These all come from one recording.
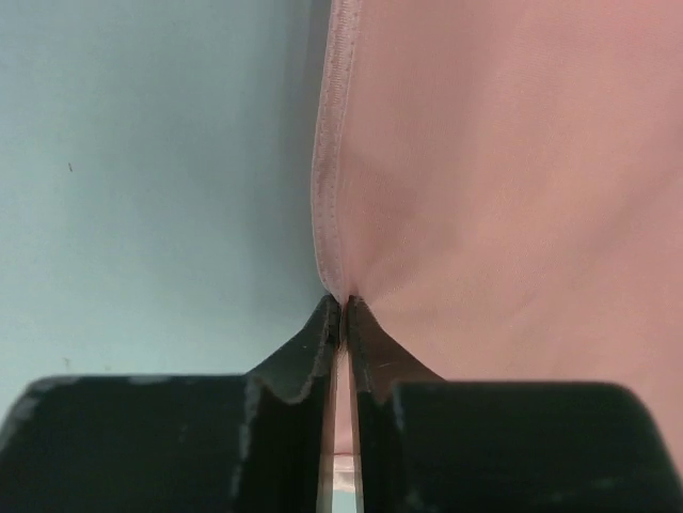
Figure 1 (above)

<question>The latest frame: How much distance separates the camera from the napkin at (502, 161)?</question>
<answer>Approximately 14 cm.</answer>
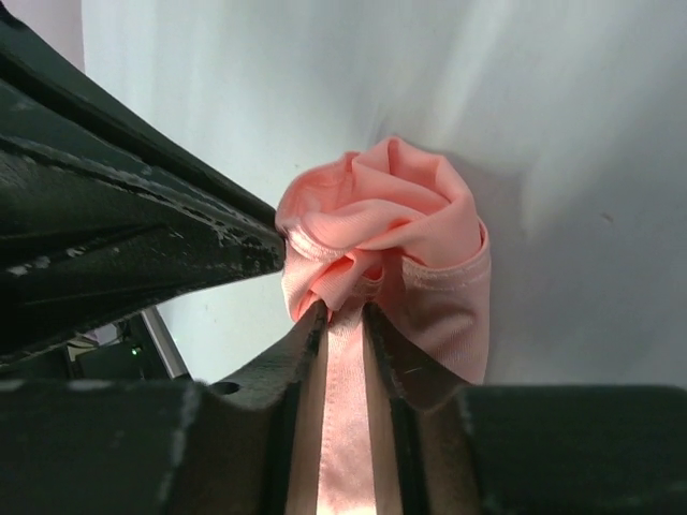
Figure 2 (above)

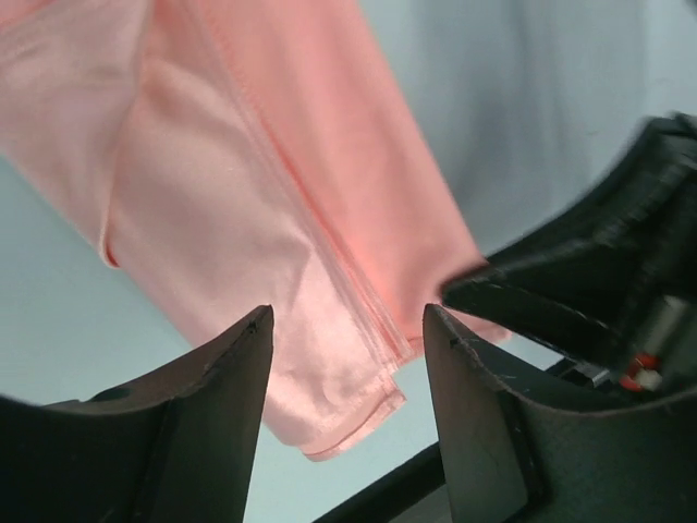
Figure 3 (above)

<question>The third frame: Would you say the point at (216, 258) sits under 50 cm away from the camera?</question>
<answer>Yes.</answer>
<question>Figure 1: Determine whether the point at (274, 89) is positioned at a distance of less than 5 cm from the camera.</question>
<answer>No.</answer>
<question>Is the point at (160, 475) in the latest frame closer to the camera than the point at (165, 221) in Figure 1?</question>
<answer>Yes.</answer>
